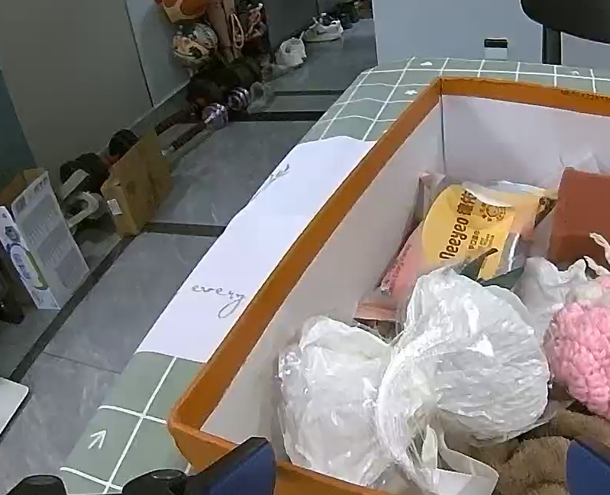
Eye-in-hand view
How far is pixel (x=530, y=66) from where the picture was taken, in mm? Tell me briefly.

Pixel (x=530, y=66) has a depth from the camera of 662 mm.

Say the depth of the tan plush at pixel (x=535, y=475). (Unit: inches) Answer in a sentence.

Relative to the camera, the tan plush at pixel (x=535, y=475) sits at a depth of 7.5 in.

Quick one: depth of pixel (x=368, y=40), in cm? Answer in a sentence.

From the viewpoint of this photo, pixel (x=368, y=40) is 329.0 cm away.

